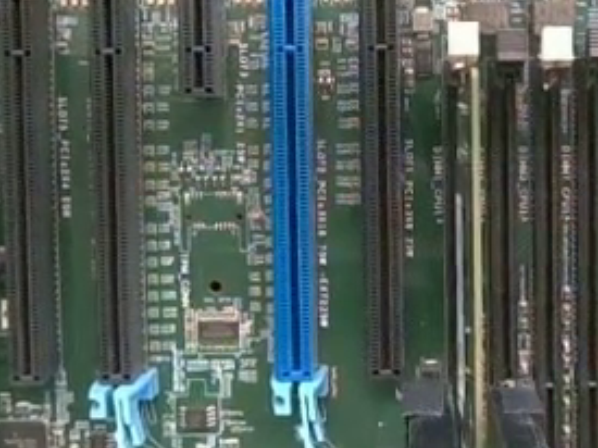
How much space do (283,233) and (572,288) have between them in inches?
2.69

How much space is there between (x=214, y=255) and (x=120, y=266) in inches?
0.83

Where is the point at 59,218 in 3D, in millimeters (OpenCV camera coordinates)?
(-55, -2, 210)

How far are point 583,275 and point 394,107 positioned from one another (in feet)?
0.19

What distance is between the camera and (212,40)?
194 mm

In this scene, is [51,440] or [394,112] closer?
[394,112]

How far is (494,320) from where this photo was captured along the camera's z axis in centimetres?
19.9

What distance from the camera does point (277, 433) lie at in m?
0.21

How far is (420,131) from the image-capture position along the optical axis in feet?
0.65

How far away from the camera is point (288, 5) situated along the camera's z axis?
0.19 metres

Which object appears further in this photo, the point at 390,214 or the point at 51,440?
the point at 51,440

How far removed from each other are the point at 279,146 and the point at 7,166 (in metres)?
0.06

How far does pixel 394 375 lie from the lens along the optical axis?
0.20 m

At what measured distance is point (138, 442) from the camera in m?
0.20

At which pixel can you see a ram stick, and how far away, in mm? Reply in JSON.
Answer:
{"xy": [477, 235], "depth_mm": 192}

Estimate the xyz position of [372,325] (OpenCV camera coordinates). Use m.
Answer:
(0.018, 0.023, 0.200)

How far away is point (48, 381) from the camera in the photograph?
0.708 ft
